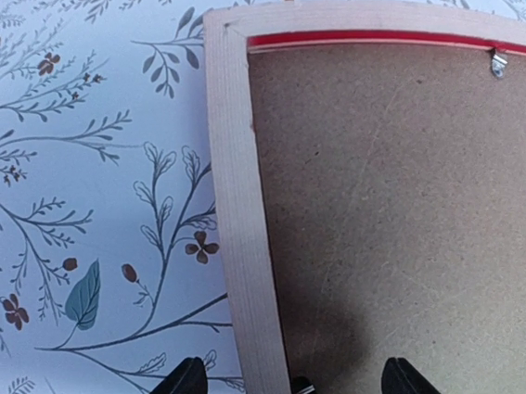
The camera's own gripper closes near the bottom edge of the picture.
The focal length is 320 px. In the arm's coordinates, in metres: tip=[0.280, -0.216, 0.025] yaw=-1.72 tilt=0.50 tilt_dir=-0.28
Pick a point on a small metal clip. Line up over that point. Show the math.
Small metal clip: at (497, 59)
Spot straight below the gripper: (293, 363)
Gap right in the picture ≈ 0.102 m
Gap up in the picture ≈ 0.130 m
Picture right, in the arm's axes = (cos(yaw), sin(yaw)) = (cos(-1.72), sin(-1.72)) = (-0.149, -0.989)
Picture up, in the arm's axes = (-sin(yaw), cos(yaw)) = (0.989, -0.149)
Move = gap right × picture right + gap up × picture up = 0.102 × (-0.149, -0.989) + 0.130 × (0.989, -0.149) = (0.113, -0.120) m
New position = tip + move = (0.280, -0.216) + (0.113, -0.120) = (0.393, -0.336) m
Length of the move = √(0.113² + (-0.120)²) = 0.165 m
Lined up before moving (within 0.02 m)? 0.165 ≥ 0.02, so no
